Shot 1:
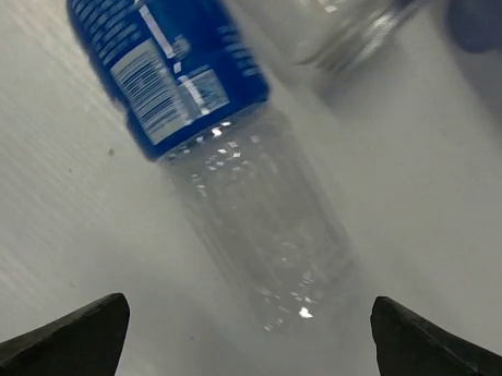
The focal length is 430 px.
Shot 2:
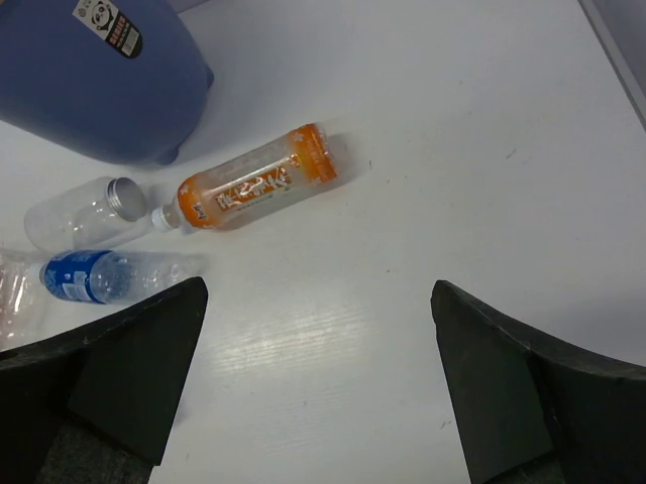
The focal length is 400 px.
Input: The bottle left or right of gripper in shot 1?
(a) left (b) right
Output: (a) left
